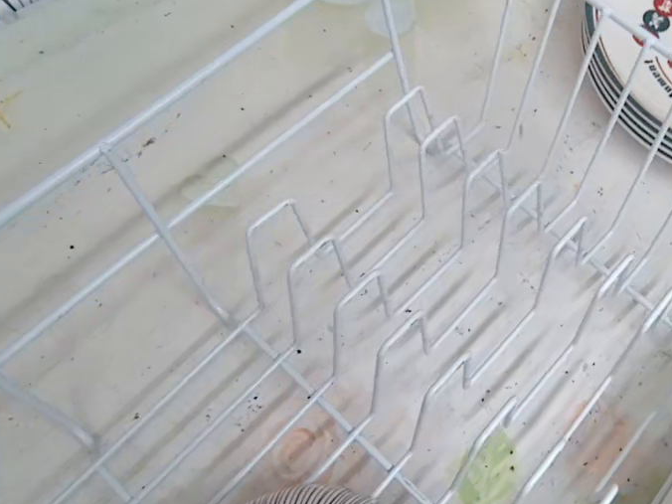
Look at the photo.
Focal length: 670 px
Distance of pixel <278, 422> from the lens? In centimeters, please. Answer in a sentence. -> Pixel <278, 422> appears at a camera distance of 35.3 centimeters.
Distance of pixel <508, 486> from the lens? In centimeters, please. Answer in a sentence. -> Pixel <508, 486> appears at a camera distance of 31.8 centimeters.
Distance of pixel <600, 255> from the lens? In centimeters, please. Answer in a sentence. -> Pixel <600, 255> appears at a camera distance of 36.5 centimeters.
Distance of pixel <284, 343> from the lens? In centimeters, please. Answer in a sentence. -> Pixel <284, 343> appears at a camera distance of 37.2 centimeters.
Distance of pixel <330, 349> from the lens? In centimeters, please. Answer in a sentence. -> Pixel <330, 349> appears at a camera distance of 36.6 centimeters.
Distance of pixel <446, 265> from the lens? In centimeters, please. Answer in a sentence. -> Pixel <446, 265> appears at a camera distance of 37.6 centimeters.
